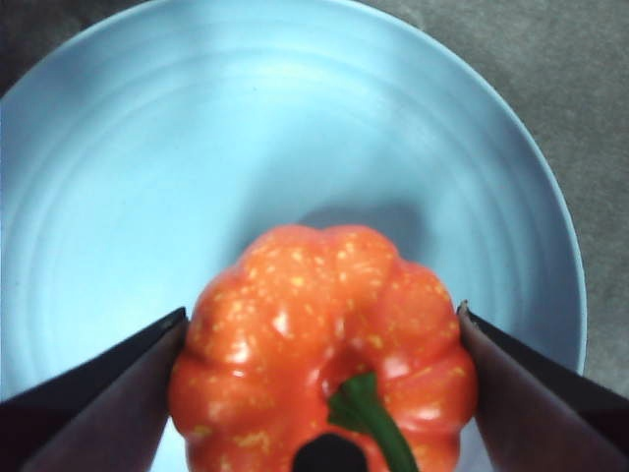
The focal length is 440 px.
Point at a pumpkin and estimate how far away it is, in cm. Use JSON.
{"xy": [324, 365], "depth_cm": 9.8}
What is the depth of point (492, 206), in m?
0.150
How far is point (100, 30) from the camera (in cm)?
13.6
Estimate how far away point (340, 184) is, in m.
0.159
